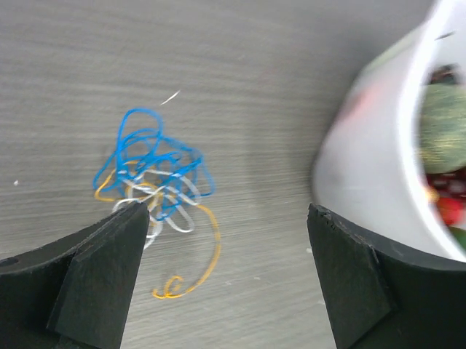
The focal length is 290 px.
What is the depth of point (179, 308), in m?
0.265
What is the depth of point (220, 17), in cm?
35.4
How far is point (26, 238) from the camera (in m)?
0.225
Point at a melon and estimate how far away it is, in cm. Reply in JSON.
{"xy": [442, 127], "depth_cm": 34.3}
